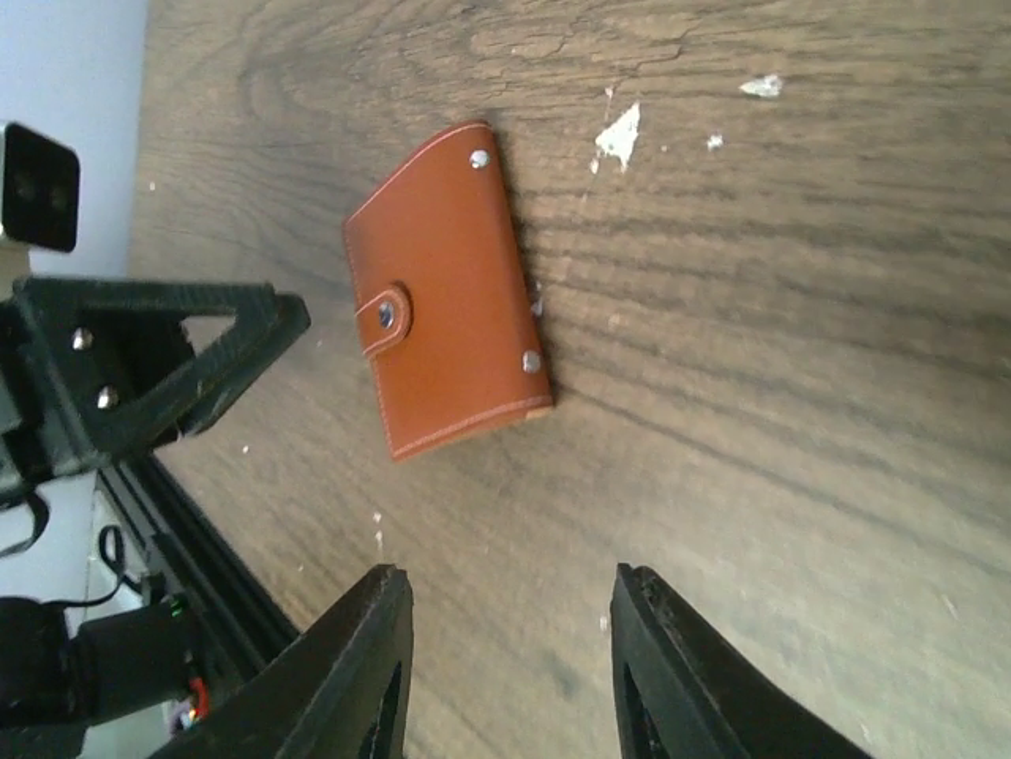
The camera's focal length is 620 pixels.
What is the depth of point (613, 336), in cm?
18.5
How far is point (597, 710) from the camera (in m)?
0.191
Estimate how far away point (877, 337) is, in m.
0.136
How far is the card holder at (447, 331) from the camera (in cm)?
22.8
